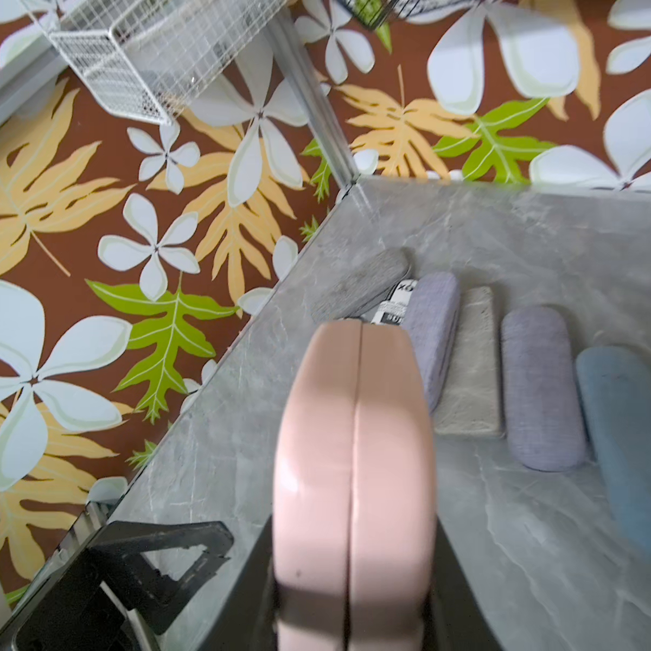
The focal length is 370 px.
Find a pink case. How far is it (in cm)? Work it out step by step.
Position in the image: (352, 521)
Endpoints: (274, 485), (434, 485)
Apparent size = 434 − 274 = 160 px
Actual size ≈ 2.9 cm
Depth = focal length × actual size ÷ apparent size = 370 × 2.9 ÷ 160 = 6.7 cm
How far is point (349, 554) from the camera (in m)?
0.065
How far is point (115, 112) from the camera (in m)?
0.436
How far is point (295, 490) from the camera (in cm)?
6.5
